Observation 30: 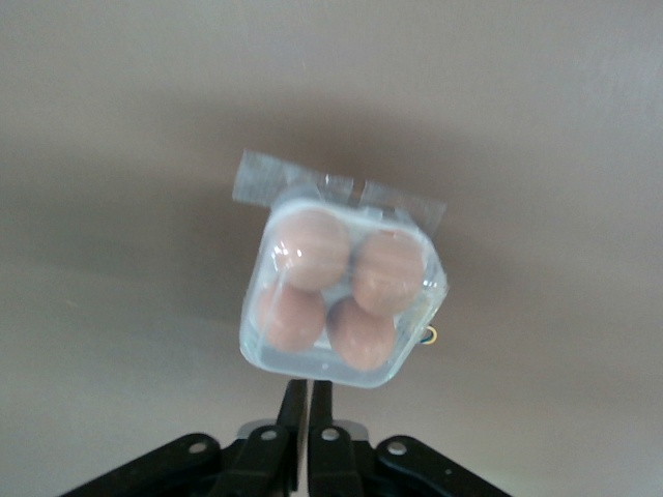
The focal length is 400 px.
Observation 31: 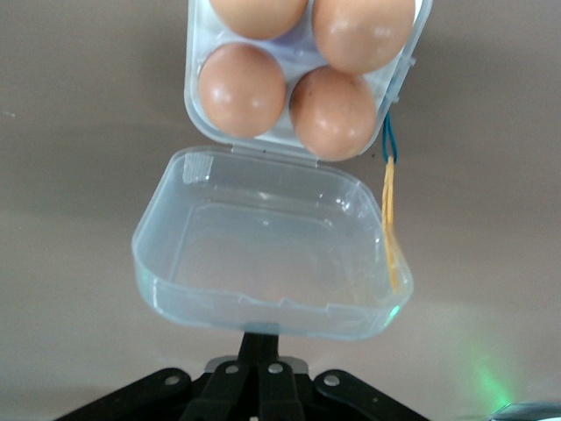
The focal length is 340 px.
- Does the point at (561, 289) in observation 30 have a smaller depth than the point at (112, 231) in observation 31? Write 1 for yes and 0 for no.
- 0
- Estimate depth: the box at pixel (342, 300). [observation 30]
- 9.8 in
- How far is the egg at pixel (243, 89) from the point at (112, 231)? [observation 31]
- 6.8 in
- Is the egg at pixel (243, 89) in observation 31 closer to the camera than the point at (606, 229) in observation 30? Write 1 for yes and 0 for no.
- 1
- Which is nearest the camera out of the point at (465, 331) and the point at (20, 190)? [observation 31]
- The point at (20, 190)
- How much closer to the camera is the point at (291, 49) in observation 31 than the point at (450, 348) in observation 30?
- 6.4 in
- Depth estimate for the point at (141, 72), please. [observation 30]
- 8.0 in
